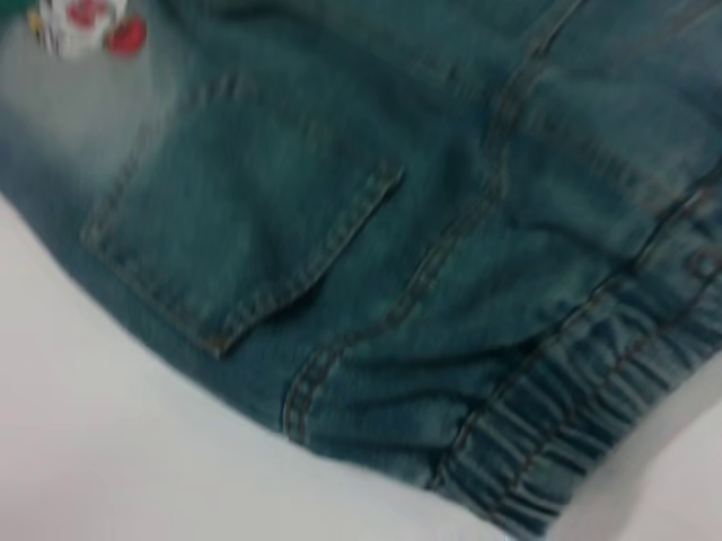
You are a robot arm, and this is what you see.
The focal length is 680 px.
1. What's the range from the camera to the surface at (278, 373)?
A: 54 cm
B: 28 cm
B
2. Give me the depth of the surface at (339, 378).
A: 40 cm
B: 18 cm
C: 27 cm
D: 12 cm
C
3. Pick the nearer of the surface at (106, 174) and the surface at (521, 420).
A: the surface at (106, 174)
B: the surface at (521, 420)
B
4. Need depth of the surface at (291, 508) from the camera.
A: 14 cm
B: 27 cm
B
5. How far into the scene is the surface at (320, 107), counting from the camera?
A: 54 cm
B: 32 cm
B
